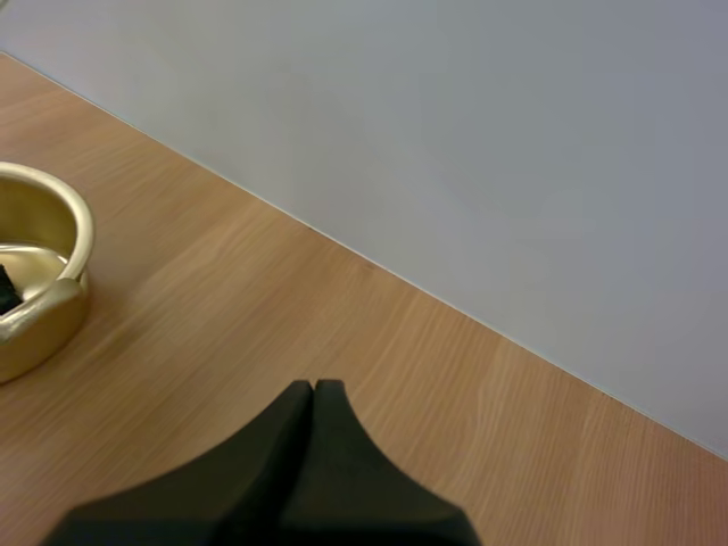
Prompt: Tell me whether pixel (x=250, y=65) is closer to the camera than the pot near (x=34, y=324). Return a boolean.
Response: false

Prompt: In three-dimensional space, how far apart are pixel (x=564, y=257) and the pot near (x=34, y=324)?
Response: ~33.6 cm

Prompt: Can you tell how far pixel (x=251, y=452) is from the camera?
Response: ~7.3 cm

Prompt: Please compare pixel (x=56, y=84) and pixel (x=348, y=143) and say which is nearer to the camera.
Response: pixel (x=348, y=143)

